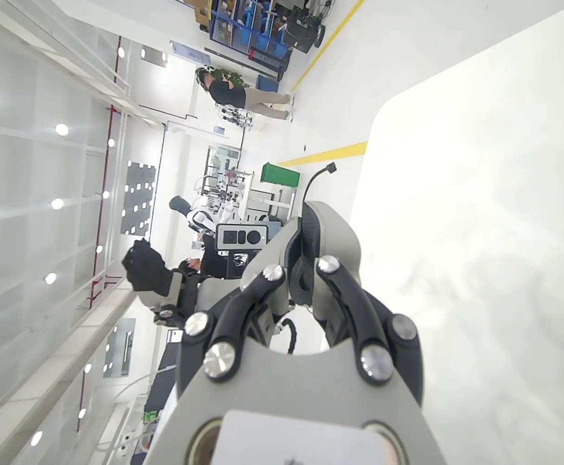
Which of point (x=524, y=215) or point (x=68, y=156) is the shorter distance from the camera?
point (x=524, y=215)

Find which of point (x=57, y=211) and point (x=190, y=193) lies farther from the camera.
point (x=190, y=193)

quick check: point (x=171, y=3) or point (x=489, y=300) closer to cam?
point (x=489, y=300)

In this image, is point (x=88, y=394) over 10 feet away from the camera? True or false?
true

What distance separates point (x=489, y=300) from point (x=57, y=211) in feet?
23.4 feet

